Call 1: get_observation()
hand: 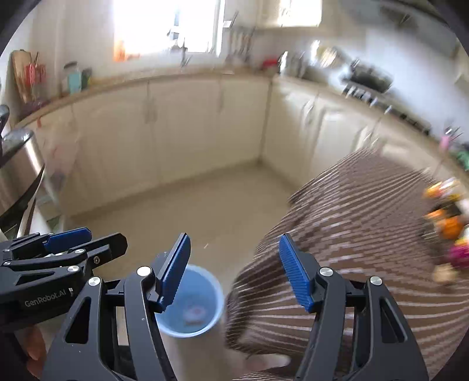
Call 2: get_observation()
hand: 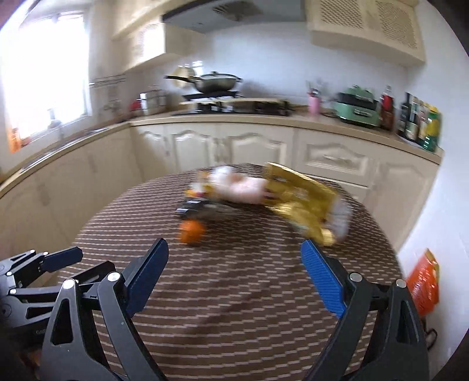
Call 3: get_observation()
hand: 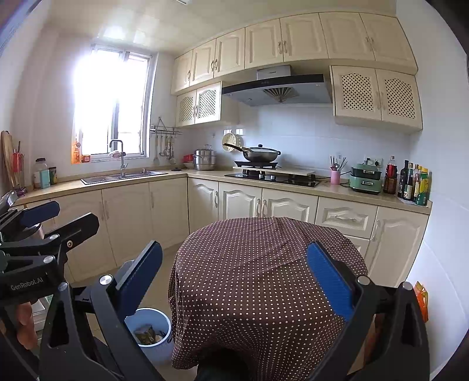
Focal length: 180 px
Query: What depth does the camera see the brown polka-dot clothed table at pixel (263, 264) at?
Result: 44.0 cm
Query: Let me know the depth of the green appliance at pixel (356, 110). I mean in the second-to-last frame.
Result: 65.6 cm
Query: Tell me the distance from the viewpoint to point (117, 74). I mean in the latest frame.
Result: 145.3 cm
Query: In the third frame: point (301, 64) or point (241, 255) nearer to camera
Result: point (241, 255)
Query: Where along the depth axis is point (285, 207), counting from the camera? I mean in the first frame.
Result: 118.9 cm
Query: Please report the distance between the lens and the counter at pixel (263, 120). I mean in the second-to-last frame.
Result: 78.7 cm
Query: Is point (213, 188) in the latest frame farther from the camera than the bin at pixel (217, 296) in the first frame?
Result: yes
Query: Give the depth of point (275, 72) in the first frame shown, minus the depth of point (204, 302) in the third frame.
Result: 112.2 cm
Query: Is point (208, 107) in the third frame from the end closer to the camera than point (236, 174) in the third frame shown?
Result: yes
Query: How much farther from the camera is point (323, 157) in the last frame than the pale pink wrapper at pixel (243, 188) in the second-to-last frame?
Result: 118.9 cm
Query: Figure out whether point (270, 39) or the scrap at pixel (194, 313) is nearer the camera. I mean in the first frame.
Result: the scrap at pixel (194, 313)
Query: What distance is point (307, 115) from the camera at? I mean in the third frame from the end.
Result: 100.9 cm
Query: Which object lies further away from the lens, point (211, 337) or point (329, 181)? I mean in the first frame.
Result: point (211, 337)
